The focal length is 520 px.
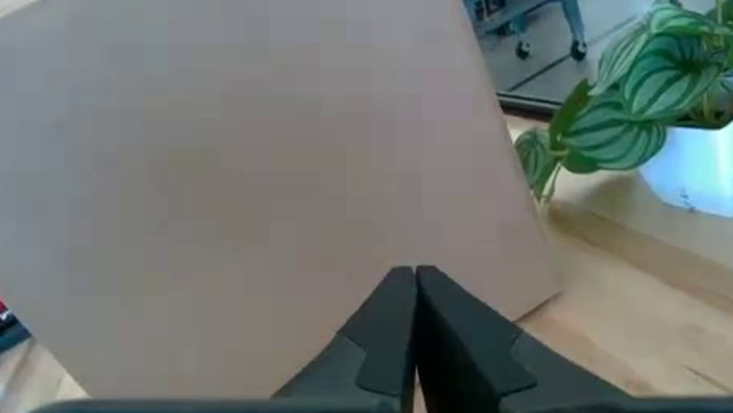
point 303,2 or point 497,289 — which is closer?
point 303,2

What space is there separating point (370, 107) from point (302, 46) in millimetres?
42

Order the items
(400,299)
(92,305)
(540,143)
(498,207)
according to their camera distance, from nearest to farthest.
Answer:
1. (400,299)
2. (92,305)
3. (498,207)
4. (540,143)

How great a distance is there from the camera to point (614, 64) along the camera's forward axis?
11.87 inches

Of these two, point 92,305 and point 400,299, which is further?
point 92,305

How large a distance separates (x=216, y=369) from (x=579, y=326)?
0.639 ft

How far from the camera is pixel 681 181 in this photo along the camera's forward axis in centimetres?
31.8

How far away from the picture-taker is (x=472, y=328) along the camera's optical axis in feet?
0.25

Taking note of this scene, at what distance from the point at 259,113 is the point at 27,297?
0.13m

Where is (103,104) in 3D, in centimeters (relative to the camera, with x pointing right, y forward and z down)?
(-10.7, 20.8, -4.2)

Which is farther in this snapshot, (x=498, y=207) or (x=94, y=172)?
(x=498, y=207)

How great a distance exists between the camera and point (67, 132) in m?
0.21

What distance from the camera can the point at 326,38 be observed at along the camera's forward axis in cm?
22.7

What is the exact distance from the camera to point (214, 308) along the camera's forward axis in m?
0.25

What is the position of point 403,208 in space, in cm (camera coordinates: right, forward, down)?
(1.9, 26.7, 0.1)

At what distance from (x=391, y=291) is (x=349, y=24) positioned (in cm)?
16.8

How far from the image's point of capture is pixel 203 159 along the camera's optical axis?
22.7 cm

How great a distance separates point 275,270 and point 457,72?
13.3 centimetres

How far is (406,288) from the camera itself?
0.09 meters

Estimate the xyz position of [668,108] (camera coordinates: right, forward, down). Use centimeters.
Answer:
(16.4, 27.5, -5.3)

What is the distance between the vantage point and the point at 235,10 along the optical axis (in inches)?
8.37

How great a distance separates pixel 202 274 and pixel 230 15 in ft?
0.39

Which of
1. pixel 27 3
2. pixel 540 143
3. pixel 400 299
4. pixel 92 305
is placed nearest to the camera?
pixel 400 299
